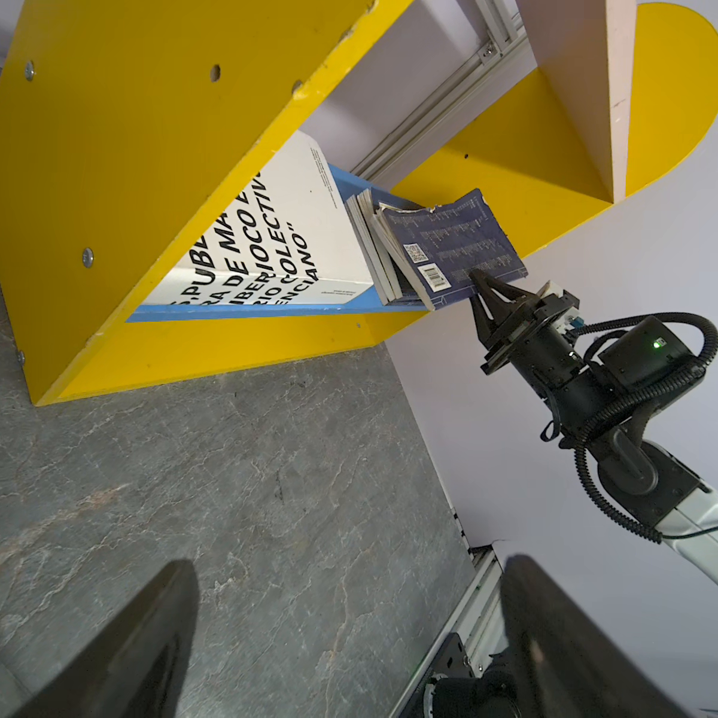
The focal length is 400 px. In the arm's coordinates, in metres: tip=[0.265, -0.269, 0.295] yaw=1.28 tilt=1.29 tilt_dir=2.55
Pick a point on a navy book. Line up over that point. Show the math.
Navy book: at (449, 243)
Where the gripper would land: (10, 668)
Gap right in the picture ~ 0.227 m
Gap up in the picture ~ 0.380 m
Picture right, in the arm's axes = (cos(yaw), sin(yaw)) = (cos(1.28), sin(1.28)) = (0.287, 0.958)
Picture up, in the arm's axes = (-sin(yaw), cos(yaw)) = (-0.958, 0.287)
Move = gap right * picture right + gap up * picture up = 0.227 * (0.287, 0.958) + 0.380 * (-0.958, 0.287) = (-0.299, 0.327) m
Goal = tip + move = (0.265, -0.269) + (-0.299, 0.327) = (-0.034, 0.058) m
Distance to move = sqrt((-0.299)**2 + 0.327**2) = 0.443 m
Lined up before moving (within 0.02 m)? 0.443 >= 0.02, so no
